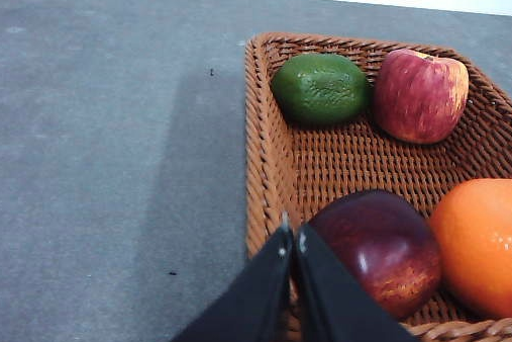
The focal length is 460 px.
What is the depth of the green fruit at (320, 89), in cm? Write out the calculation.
Physical size ≈ 5.7 cm
Endpoints: (320, 54), (320, 125)
Size in pixels = 125 - 54 = 71 px
Distance from the camera = focal length * physical size / size in pixels = 460 * 5.7 / 71 = 36.9 cm
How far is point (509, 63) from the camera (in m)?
0.59
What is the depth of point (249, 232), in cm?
20.4
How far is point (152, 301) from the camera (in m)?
0.24
